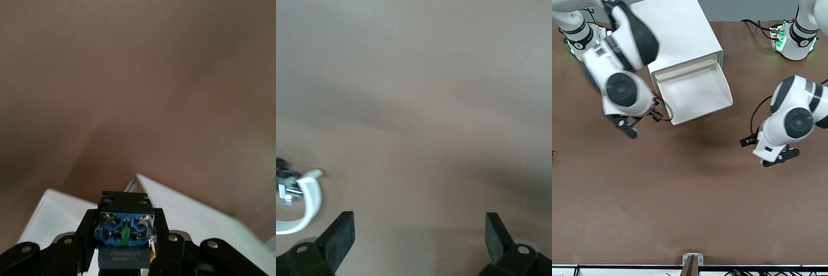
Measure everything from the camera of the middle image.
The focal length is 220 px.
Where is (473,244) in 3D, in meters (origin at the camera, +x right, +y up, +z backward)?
(0.105, -0.188, -0.382)

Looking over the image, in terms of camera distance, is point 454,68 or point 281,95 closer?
point 454,68

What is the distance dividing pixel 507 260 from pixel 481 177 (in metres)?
0.245

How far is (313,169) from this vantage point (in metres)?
0.367

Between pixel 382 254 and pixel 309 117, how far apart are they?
27.8 cm

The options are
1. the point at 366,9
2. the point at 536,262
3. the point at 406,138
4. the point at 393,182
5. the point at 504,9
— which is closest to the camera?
the point at 536,262

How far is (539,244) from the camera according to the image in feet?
1.191

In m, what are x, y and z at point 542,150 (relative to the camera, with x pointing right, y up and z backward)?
(0.183, -0.017, -0.301)

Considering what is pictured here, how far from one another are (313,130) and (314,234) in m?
0.208

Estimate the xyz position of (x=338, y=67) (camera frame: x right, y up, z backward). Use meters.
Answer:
(-0.098, 0.092, -0.301)

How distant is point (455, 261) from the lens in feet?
1.321

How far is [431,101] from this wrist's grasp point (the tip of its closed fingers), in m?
0.177

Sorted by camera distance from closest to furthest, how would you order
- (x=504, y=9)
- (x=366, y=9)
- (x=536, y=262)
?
(x=536, y=262), (x=504, y=9), (x=366, y=9)

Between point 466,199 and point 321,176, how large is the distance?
0.774ft

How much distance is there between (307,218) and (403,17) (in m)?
0.338

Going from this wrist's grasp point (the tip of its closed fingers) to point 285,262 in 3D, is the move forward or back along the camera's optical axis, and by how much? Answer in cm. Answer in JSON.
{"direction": "back", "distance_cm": 5.9}

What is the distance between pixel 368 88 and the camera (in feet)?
1.000

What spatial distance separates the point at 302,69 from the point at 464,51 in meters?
0.214

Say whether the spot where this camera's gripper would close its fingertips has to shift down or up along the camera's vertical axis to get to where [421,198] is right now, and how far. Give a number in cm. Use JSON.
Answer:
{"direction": "down", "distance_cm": 3.4}

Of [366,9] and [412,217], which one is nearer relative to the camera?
[366,9]

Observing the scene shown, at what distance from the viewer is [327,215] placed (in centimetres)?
40.0

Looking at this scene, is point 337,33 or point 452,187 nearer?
point 337,33

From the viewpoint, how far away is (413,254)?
1.344ft

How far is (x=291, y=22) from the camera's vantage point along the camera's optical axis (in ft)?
0.947

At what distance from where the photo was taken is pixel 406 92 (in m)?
0.299

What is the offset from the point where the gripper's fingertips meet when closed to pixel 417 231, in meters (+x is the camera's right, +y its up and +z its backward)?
(0.002, -0.100, -0.224)

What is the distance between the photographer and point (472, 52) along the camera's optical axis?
0.269 metres
